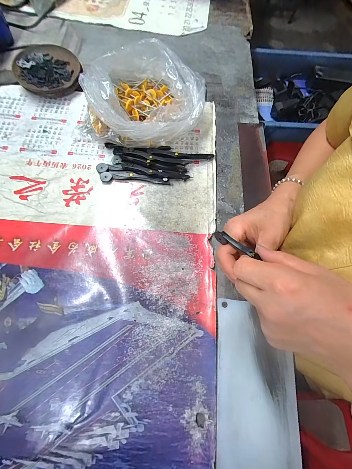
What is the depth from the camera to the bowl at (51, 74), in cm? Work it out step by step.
Opposite edges: (11, 69), (82, 69)
True size across the view ≈ 13.7 cm
Size in the image = 82 − 11 = 71 px
Focal length ≈ 220 px
Distance from the camera = focal length × true size ÷ size in the image = 220 × 13.7 ÷ 71 = 42.5 cm
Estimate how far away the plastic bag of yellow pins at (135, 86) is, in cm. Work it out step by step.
Opposite edges: (79, 84), (205, 84)
True size across the view ≈ 21.4 cm
Size in the image = 205 − 79 = 126 px
Distance from the camera = focal length × true size ÷ size in the image = 220 × 21.4 ÷ 126 = 37.4 cm
